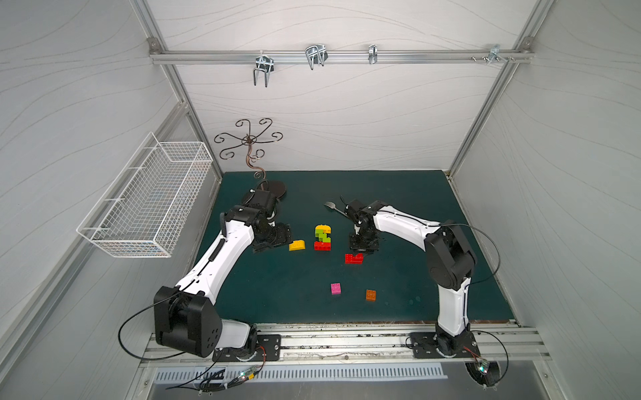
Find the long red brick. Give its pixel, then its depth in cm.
(351, 259), 92.2 cm
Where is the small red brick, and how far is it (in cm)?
(319, 246), 95.9 cm
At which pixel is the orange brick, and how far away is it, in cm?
(371, 294), 84.1 cm
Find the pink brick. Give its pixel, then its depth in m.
(336, 288), 0.857 m
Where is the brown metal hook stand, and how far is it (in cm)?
(277, 189), 113.9 cm
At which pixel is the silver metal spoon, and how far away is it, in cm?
(331, 205), 110.2 cm
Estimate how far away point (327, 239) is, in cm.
97.2
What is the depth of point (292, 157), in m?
1.21
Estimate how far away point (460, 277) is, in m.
0.53
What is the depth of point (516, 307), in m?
0.88
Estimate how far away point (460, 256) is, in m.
0.54
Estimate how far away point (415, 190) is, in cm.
118.5
